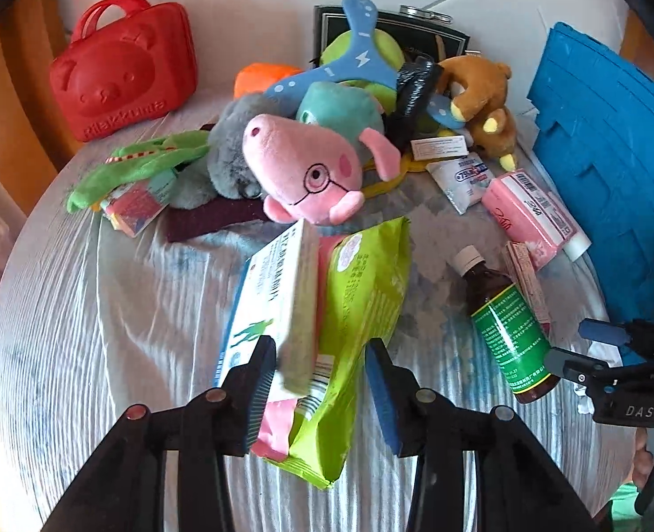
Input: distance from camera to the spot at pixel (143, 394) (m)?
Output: 0.176m.
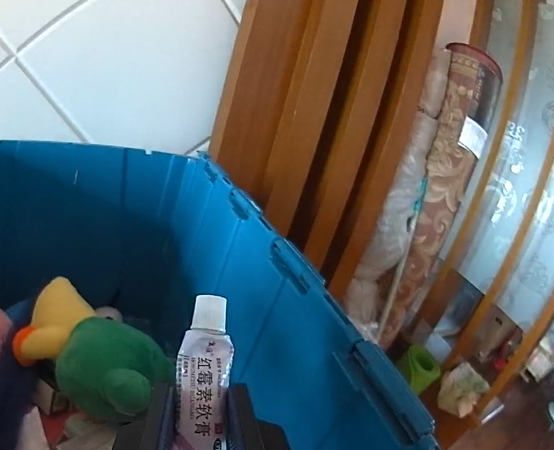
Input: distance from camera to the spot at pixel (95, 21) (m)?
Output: 0.567m.
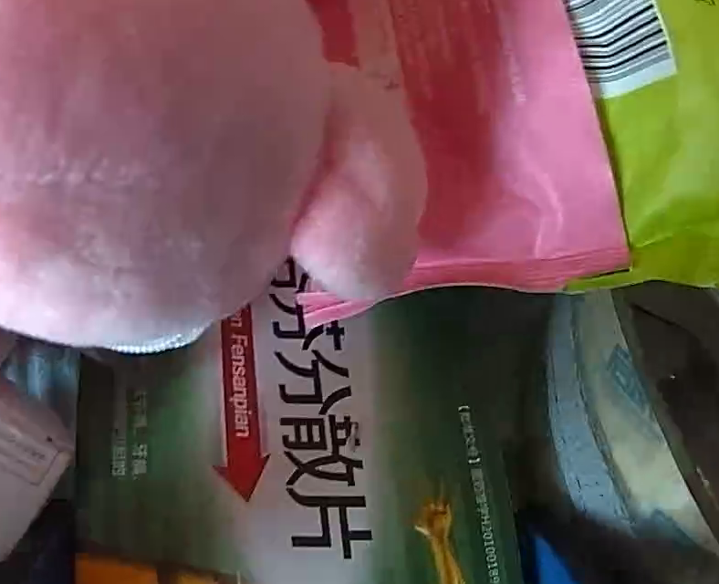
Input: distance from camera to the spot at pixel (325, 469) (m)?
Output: 0.096m.
